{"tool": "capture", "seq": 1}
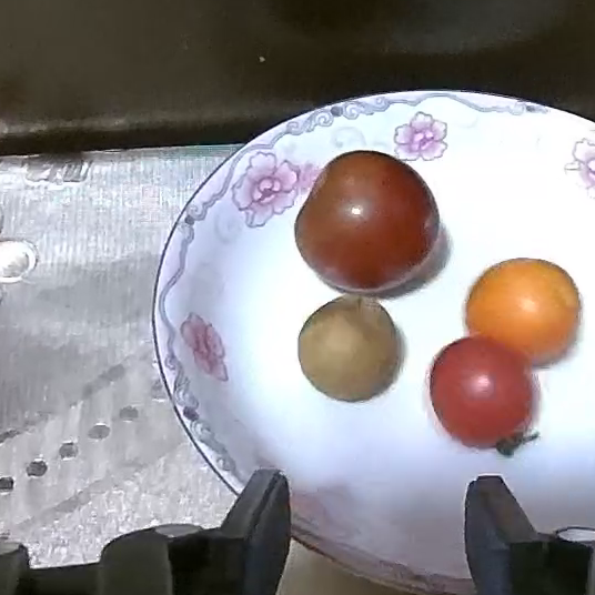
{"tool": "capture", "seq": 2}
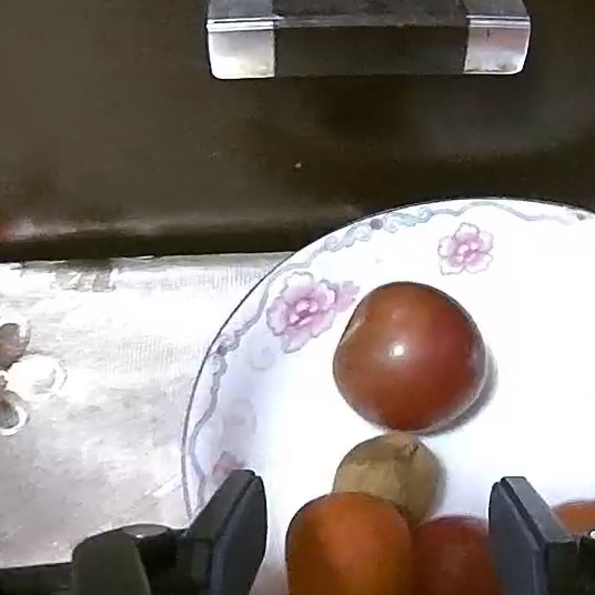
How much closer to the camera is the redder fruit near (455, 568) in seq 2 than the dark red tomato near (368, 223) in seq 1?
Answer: 4.5 centimeters
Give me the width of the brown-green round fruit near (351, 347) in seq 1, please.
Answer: About 2.8 centimeters
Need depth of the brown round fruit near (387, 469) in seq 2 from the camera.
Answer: About 20.4 centimeters
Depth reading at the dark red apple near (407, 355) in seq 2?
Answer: About 21.8 centimeters
